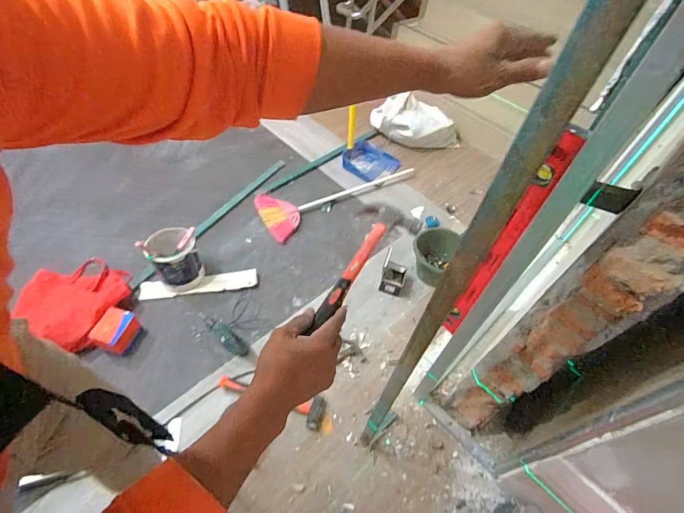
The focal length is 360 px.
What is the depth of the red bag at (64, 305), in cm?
136.7
